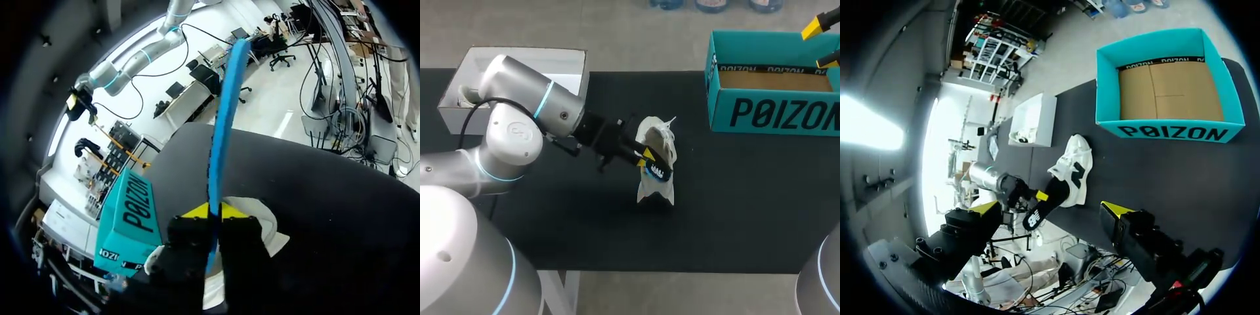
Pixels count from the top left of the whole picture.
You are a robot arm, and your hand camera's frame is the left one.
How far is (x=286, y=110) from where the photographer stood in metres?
1.396

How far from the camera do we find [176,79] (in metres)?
2.687

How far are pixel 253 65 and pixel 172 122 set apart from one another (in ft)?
8.830

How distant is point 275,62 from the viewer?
213.4cm

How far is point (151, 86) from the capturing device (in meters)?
2.476

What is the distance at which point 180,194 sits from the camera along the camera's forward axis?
1.381 ft

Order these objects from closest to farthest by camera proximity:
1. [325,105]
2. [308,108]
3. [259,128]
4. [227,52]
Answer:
1. [325,105]
2. [308,108]
3. [259,128]
4. [227,52]

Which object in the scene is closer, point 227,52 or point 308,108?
point 308,108

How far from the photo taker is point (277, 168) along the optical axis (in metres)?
0.258

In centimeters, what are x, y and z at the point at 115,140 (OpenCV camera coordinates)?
(-180.1, -26.6, 208.3)

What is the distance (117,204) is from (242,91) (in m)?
2.670

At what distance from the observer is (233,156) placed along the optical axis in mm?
370

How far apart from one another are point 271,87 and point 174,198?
217.0 cm

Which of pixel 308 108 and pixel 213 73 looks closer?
pixel 308 108

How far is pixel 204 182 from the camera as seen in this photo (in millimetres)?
383

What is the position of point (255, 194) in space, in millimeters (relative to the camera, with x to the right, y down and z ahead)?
(83, 79, 257)

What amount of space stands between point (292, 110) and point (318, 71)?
64.8cm
